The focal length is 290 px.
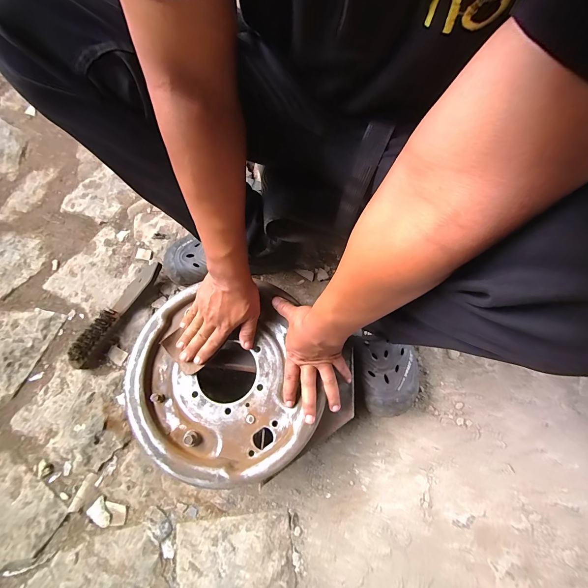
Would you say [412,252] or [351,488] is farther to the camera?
[351,488]

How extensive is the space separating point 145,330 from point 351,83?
16.72 inches

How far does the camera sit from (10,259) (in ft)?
1.967

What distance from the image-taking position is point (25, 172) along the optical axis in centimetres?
67.7

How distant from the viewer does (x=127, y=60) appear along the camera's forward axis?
26.9cm

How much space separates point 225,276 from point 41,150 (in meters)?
0.688

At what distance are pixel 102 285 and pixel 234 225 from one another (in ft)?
1.288

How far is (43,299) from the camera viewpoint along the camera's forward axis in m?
0.577

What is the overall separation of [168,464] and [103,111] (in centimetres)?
43.3

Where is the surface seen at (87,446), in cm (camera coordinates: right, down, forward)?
(-34.0, 25.2, 47.8)

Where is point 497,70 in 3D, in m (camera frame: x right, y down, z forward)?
(0.089, -0.098, 0.127)

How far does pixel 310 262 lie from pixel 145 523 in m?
0.527

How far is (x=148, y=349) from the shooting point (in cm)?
45.0

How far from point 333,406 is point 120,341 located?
412 millimetres

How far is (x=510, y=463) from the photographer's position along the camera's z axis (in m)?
0.480

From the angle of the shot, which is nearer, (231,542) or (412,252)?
(412,252)

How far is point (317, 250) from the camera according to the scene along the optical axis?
0.620m

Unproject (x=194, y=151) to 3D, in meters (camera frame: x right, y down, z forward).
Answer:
(-0.095, -0.137, 0.277)

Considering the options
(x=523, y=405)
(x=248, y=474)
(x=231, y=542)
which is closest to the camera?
(x=248, y=474)

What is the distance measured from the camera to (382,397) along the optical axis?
0.460 metres

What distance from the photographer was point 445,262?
0.179m

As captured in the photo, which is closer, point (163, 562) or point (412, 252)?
point (412, 252)

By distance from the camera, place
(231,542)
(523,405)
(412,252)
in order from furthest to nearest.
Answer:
(523,405), (231,542), (412,252)
